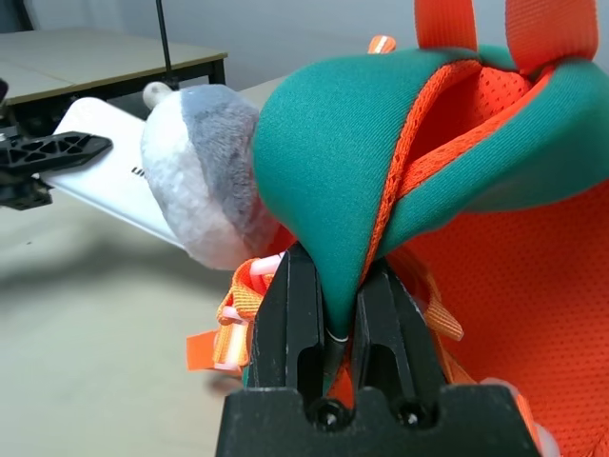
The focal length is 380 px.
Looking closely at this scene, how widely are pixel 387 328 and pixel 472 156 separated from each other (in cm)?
4.2

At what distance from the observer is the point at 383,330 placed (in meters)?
0.078

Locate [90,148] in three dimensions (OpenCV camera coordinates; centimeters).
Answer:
(-18.2, -7.0, 32.9)

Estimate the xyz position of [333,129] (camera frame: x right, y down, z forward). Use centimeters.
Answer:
(0.8, -2.2, 8.6)

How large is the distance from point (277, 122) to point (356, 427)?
0.067 metres

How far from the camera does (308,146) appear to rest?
0.287 feet

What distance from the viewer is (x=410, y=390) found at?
0.066 meters

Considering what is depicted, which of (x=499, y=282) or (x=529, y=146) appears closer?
(x=529, y=146)

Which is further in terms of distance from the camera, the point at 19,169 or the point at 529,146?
the point at 19,169

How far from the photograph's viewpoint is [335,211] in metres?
0.085

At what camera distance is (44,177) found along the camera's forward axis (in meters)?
0.326

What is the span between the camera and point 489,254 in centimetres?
17.2

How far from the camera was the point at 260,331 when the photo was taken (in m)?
0.079

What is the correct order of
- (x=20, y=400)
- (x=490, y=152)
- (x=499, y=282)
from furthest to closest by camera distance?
(x=20, y=400) → (x=499, y=282) → (x=490, y=152)

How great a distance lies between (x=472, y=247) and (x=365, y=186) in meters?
0.114

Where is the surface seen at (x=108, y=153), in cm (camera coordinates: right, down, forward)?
(-16.9, -6.6, 33.6)

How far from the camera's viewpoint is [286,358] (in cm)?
7.3

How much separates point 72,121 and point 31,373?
0.219m

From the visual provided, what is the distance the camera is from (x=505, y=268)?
0.172 meters

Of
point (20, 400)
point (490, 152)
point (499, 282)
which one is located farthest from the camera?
point (20, 400)

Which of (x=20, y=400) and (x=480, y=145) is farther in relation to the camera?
(x=20, y=400)

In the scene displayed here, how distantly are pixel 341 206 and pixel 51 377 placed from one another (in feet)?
1.048

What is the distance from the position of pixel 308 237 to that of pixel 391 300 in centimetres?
2.5
